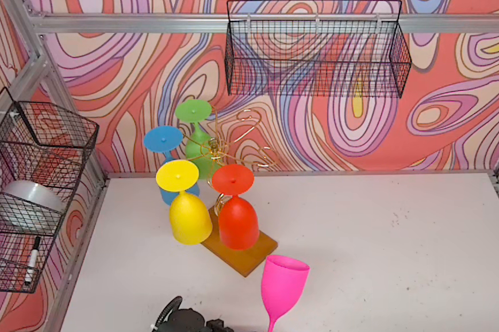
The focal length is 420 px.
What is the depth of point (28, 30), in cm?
90.6
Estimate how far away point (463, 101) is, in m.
1.12
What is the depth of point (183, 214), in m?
0.82
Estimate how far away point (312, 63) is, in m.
1.03
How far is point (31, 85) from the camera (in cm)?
88.4
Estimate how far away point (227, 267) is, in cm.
103.4
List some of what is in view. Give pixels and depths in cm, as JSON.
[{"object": "red plastic wine glass", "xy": [238, 227], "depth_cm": 84.6}, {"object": "green plastic wine glass", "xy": [199, 149], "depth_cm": 83.8}, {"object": "blue plastic wine glass", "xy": [164, 139], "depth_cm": 82.4}, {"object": "yellow plastic wine glass", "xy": [191, 222], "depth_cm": 82.8}, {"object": "wooden rack base board", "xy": [246, 261], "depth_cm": 102.7}, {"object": "gold wire glass rack", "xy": [215, 152], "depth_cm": 83.8}]
